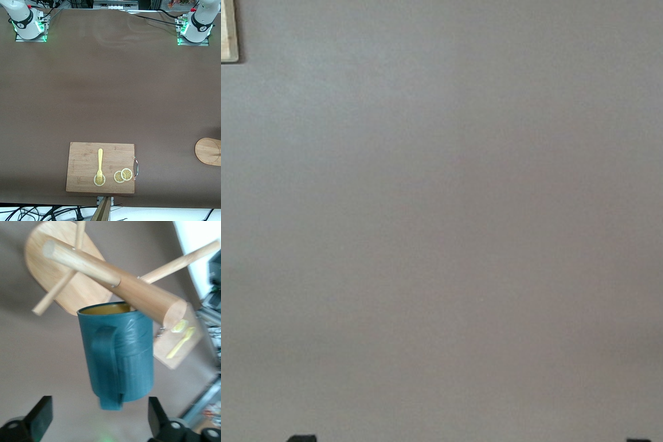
pixel <294, 322> depth from viewpoint = 25.3 inches
depth reading for pixel <540, 396> = 23.7 inches
pixel <527, 231> range from camera = 22.6 inches
est. distance pixel <530, 253> to pixel <540, 396> = 7.0 inches
viewer distance to pixel <524, 414> = 24.0 inches
viewer distance to pixel <530, 253> = 22.7 inches
pixel <467, 432> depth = 24.7 inches
depth at pixel <399, 98> = 22.7 inches
